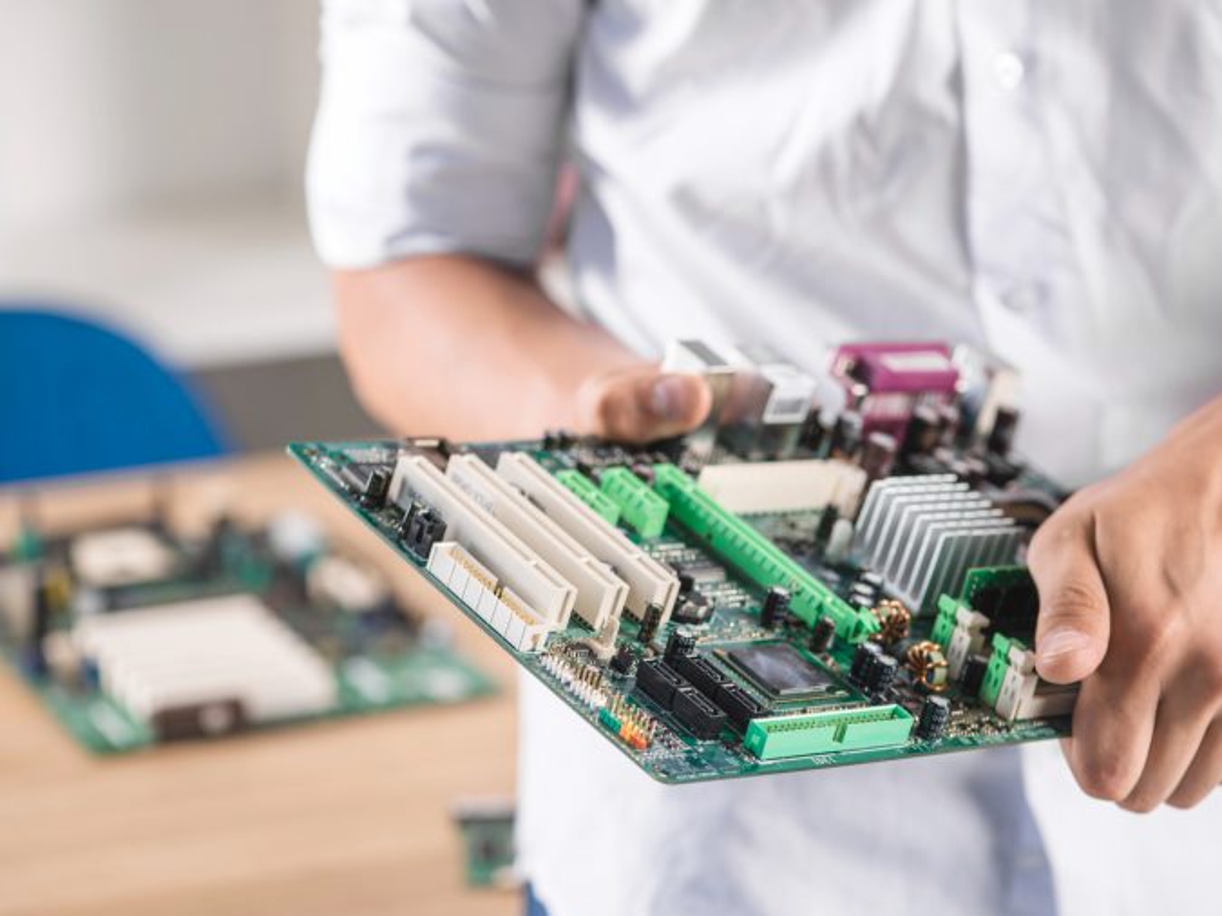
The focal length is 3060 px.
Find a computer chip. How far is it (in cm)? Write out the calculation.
Location: (781, 670)
Edge pixels: (725, 652), (833, 687)
Apparent size = √((833 - 725)² + (687 - 652)²) = 114 px
Real size ≈ 3.0 cm
Depth = focal length · real size / apparent size = 3060 · 3.0 / 114 = 80.5 cm
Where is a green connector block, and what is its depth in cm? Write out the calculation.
Location: (759, 556)
Edge pixels: (654, 471), (866, 638)
Apparent size = √((866 - 654)² + (638 - 471)²) = 270 px
Real size ≈ 7.6 cm
Depth = focal length · real size / apparent size = 3060 · 7.6 / 270 = 86.1 cm
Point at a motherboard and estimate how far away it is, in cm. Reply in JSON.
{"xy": [754, 560], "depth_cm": 85.4}
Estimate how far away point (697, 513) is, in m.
0.86
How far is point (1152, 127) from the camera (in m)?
0.93
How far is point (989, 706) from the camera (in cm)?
82.4
